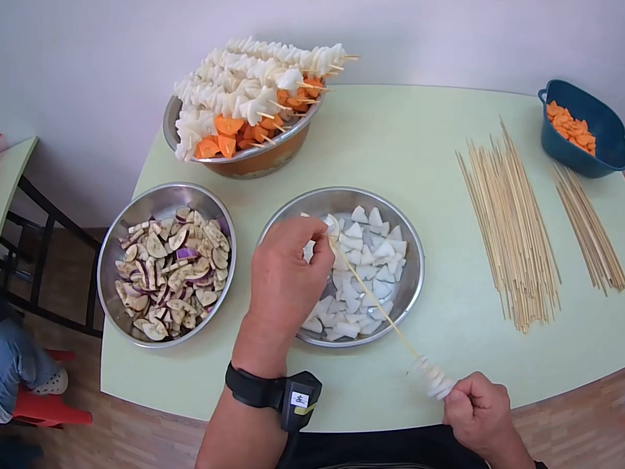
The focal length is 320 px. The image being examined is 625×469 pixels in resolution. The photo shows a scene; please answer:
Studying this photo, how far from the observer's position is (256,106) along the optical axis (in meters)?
0.341

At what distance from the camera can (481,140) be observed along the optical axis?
48.7cm

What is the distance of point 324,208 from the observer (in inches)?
17.99

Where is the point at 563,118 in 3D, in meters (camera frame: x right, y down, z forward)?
(0.483, -0.225, 0.445)

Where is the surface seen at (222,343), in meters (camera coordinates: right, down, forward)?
(-0.134, 0.156, 0.425)

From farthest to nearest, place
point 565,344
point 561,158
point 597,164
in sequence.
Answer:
point 561,158, point 597,164, point 565,344

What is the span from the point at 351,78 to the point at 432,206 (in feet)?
0.864

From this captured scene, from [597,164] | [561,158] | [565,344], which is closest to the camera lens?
[565,344]

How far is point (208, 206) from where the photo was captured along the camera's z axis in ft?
1.601

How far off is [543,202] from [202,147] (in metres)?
0.525

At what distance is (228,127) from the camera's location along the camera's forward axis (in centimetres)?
36.0

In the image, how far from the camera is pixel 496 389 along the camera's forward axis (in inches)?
10.16

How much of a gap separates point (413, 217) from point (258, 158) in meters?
0.243

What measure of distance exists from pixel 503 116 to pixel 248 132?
18.66 inches

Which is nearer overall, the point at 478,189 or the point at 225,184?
the point at 478,189

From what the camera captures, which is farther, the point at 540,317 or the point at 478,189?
the point at 478,189

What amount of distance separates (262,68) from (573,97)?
0.594 m

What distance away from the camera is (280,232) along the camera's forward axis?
12.17 inches

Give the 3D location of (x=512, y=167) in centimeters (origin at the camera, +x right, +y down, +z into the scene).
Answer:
(33.6, -11.2, 45.2)

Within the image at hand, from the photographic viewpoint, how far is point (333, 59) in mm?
386

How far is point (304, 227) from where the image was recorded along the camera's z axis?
30.8 cm

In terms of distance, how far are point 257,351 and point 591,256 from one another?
51.2cm

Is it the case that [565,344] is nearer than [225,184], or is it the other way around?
[565,344]
